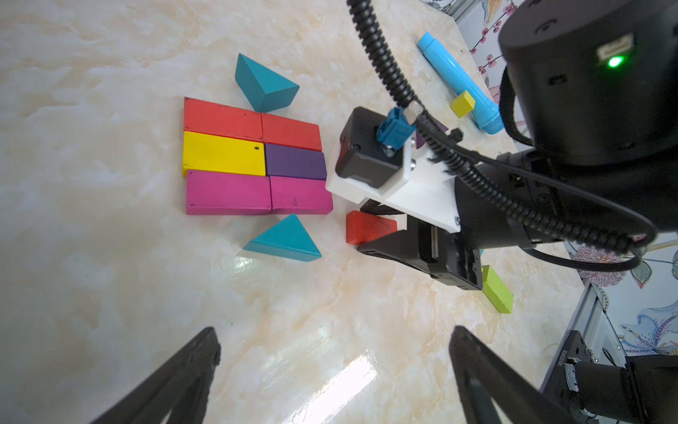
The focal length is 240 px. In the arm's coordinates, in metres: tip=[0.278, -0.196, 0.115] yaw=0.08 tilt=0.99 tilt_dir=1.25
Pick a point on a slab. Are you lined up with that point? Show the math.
Slab: pixel (295, 162)
Going straight down, the gripper lands at: (263, 329)
Gap right in the image: about 0.010 m
Gap up in the image: about 0.132 m
Image right, in the arm's axes = (cos(yaw), sin(yaw)) = (cos(0.08), sin(0.08)) = (0.997, 0.080)
Image up, in the arm's axes = (-sin(yaw), cos(yaw)) = (-0.080, 0.997)
Move = gap right * image right + gap up * image up = 0.010 * (0.997, 0.080) + 0.132 * (-0.080, 0.997) = (-0.001, 0.132) m
New position = tip + move = (0.278, -0.196) + (-0.001, 0.132) = (0.277, -0.064) m
Distance to move = sqrt((-0.001)^2 + 0.132^2) = 0.132 m
Lined up (within 0.02 m)? 0.132 >= 0.02, so no
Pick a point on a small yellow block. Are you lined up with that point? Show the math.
Small yellow block: pixel (215, 153)
Going straight down, the gripper lands at: (263, 329)
Gap right in the image: about -0.056 m
Gap up in the image: about 0.118 m
Image right, in the arm's axes = (cos(yaw), sin(yaw)) = (cos(0.08), sin(0.08)) = (0.997, 0.080)
Image up, in the arm's axes = (-sin(yaw), cos(yaw)) = (-0.080, 0.997)
Move = gap right * image right + gap up * image up = -0.056 * (0.997, 0.080) + 0.118 * (-0.080, 0.997) = (-0.065, 0.113) m
New position = tip + move = (0.278, -0.196) + (-0.065, 0.113) = (0.213, -0.083) m
Distance to move = sqrt((-0.065)^2 + 0.113^2) = 0.130 m
Lined up (within 0.02 m)? 0.130 >= 0.02, so no
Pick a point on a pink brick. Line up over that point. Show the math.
Pink brick: pixel (220, 193)
Going straight down, the gripper lands at: (263, 329)
Gap right in the image: about -0.047 m
Gap up in the image: about 0.088 m
Image right, in the arm's axes = (cos(yaw), sin(yaw)) = (cos(0.08), sin(0.08)) = (0.997, 0.080)
Image up, in the arm's axes = (-sin(yaw), cos(yaw)) = (-0.080, 0.997)
Move = gap right * image right + gap up * image up = -0.047 * (0.997, 0.080) + 0.088 * (-0.080, 0.997) = (-0.054, 0.084) m
New position = tip + move = (0.278, -0.196) + (-0.054, 0.084) = (0.224, -0.112) m
Distance to move = sqrt((-0.054)^2 + 0.084^2) = 0.100 m
Lined up before the move (within 0.02 m)? 0.100 >= 0.02, so no
